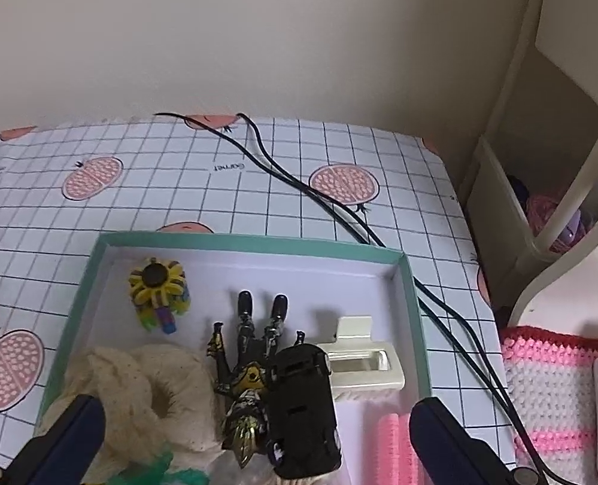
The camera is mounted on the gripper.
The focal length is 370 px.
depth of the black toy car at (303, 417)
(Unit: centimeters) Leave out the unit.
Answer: 16.4
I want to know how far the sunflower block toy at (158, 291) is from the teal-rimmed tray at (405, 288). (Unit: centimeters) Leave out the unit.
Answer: 17.0
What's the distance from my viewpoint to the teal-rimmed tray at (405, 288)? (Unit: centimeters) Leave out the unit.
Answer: 25.8
